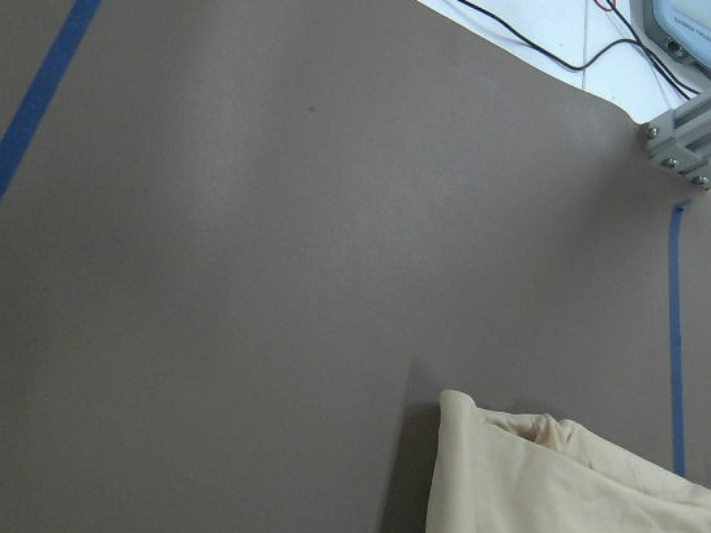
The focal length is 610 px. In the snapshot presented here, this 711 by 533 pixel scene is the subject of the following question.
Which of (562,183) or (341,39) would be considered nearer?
(341,39)

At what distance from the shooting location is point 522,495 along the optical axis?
12.17 inches

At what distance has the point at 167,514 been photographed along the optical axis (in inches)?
9.35

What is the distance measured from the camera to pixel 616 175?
428mm

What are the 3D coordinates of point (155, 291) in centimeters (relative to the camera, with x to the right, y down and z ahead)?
(-8.7, 1.1, 26.3)

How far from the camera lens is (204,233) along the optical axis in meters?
0.281

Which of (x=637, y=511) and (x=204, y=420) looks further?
(x=637, y=511)

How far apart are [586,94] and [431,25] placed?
0.131m

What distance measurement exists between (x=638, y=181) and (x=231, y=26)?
298 mm

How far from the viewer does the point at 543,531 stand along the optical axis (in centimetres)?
31.0

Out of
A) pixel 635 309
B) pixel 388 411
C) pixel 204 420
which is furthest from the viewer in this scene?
pixel 635 309

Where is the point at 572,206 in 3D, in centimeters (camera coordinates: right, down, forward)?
(14.1, -3.9, 39.8)

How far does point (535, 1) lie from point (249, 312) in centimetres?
51.8

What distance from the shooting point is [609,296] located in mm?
387

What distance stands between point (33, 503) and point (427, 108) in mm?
286

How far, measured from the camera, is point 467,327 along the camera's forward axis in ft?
1.085

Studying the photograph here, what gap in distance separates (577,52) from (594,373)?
40.7 cm

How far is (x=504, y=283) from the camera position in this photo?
1.156 ft

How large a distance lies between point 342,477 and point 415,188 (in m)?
0.163

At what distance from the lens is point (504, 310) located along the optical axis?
34.6 cm

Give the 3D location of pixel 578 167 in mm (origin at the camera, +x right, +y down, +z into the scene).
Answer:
(151, -67, 413)

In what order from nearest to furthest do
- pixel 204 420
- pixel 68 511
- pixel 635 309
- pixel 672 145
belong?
1. pixel 68 511
2. pixel 204 420
3. pixel 635 309
4. pixel 672 145

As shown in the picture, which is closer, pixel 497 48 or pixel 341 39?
pixel 341 39
